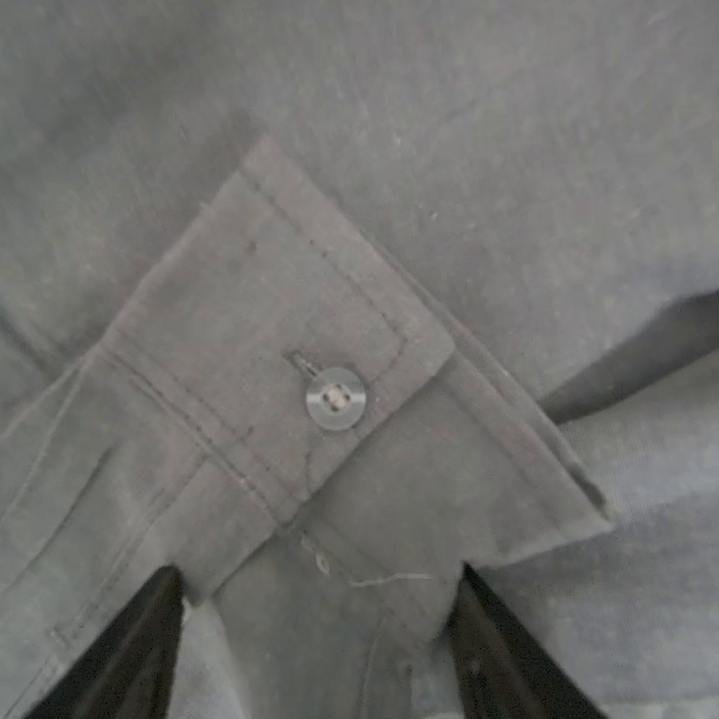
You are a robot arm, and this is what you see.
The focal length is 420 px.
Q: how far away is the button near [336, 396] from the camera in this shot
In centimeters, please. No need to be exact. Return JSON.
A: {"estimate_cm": 8}
